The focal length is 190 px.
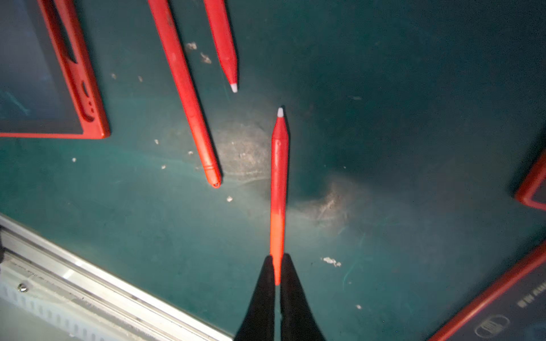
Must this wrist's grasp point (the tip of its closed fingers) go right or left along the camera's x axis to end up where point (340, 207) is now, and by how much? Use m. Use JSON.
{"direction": "right", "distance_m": 0.039}

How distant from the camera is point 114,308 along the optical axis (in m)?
0.19

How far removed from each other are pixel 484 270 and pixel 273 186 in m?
0.13

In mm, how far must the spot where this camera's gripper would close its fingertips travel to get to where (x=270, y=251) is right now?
35

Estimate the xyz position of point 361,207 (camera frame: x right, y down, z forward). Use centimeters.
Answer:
(5.1, 2.6, 11.2)

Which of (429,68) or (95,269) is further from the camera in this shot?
(95,269)

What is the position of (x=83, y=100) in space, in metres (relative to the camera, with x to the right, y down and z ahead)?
(-0.117, -0.034, 0.117)

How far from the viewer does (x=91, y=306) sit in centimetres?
19.5

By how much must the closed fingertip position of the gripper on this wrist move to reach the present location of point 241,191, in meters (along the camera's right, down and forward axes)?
(-0.021, -0.032, 0.026)

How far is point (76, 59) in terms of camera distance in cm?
11.0

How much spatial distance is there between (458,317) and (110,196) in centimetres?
25.2

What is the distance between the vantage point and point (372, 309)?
0.448 ft

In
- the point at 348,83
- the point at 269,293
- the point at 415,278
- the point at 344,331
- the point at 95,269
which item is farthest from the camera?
the point at 95,269

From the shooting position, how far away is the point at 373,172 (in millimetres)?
104

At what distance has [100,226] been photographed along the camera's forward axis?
155mm

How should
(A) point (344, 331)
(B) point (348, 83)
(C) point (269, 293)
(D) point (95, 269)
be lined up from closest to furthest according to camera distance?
(C) point (269, 293) < (B) point (348, 83) < (A) point (344, 331) < (D) point (95, 269)

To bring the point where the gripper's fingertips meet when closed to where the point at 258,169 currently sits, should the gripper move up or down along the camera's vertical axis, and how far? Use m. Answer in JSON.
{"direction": "up", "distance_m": 0.045}

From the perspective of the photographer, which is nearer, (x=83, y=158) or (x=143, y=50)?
(x=143, y=50)

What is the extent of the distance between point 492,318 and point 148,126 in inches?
9.55

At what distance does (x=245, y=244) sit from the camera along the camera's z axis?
0.14 m

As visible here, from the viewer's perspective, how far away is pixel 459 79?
0.276ft

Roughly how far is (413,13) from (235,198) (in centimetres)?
12.4

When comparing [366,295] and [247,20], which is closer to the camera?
[247,20]

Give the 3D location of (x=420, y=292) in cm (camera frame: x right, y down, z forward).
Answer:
(9.6, 8.1, 12.5)

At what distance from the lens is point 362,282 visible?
0.13 meters

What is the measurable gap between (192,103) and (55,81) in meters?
0.09

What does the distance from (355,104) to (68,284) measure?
29.8 cm
